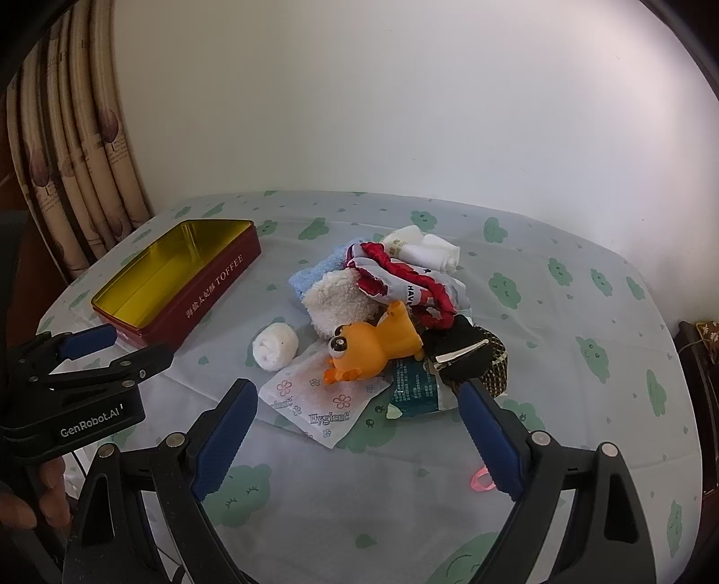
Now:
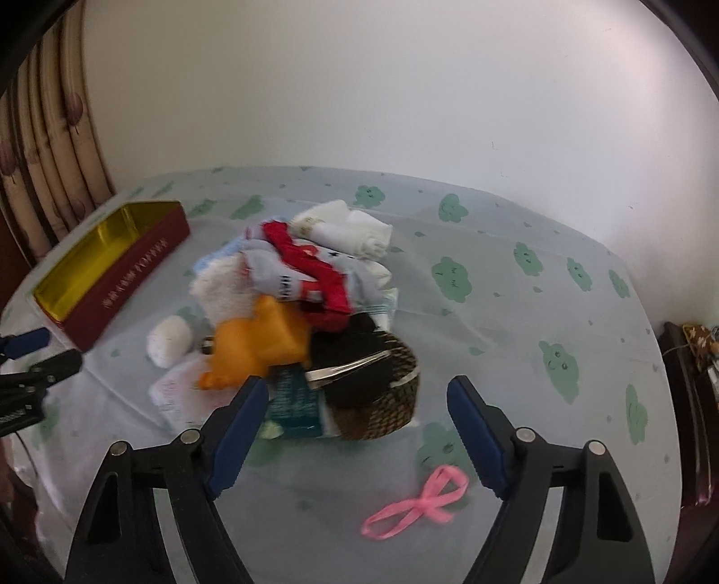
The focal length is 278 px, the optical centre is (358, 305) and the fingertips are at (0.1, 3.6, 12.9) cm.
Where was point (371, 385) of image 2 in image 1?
[478, 364]
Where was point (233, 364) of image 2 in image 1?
[365, 358]
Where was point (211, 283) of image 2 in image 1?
[326, 293]
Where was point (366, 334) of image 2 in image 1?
[468, 328]
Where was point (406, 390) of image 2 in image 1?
[501, 366]
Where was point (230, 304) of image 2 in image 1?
[343, 312]
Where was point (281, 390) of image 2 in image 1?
[400, 378]
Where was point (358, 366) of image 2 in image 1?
[469, 351]
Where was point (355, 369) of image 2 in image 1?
[467, 353]
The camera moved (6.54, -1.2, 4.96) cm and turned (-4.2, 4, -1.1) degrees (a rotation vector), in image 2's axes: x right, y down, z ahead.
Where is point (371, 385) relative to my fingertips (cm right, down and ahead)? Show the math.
Match in image 1: (478, 364)
Lens distortion: too large to triangulate
Depth ≈ 14.1 cm
Right of the camera = (x - centre x) * depth / focal length = (371 - 358) * 14.1 / 278 = 0.7 cm
Down from the camera = (y - centre y) * depth / focal length = (385 - 305) * 14.1 / 278 = 4.1 cm
Offset = (right, down, depth) - fingertips = (0.7, 4.1, 14.1) - (0.1, 3.6, 12.9) = (0.6, 0.5, 1.2) cm
Between the fingers? maybe
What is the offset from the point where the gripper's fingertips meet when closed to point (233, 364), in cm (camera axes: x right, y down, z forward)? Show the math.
Match in image 1: (365, 358)
Lens distortion: too large to triangulate
Depth ≈ 15.1 cm
Right of the camera ≈ -7.5 cm
Down from the camera ≈ 3.5 cm
Offset = (right, down, depth) - fingertips = (-7.5, 3.5, 15.1) - (0.1, 3.6, 12.9) = (-7.6, -0.1, 2.2) cm
Between the fingers? no
